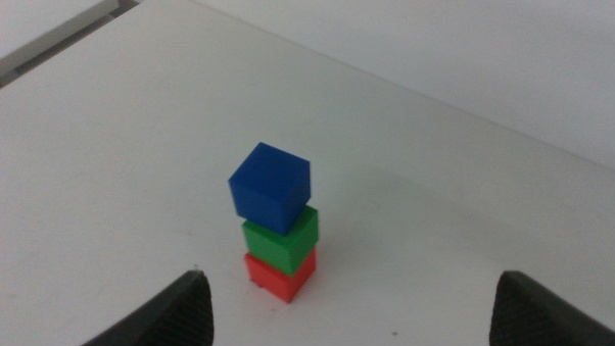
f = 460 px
[request] How far forward along the gripper's pointing direction does the blue cube @ x=270, y=184 sit relative to the gripper's fingertips?
[reply] 25 centimetres
[request] Give me the fingertip distance to the green cube @ x=283, y=242.
[reply] 28 centimetres
[request] Measure the sideways offset of the blue cube @ x=270, y=184 from the jaws.
[reply] left: 5 centimetres
[request] For the red cube @ x=278, y=276, what's the left/right correction for the gripper?
[reply] left: 5 centimetres
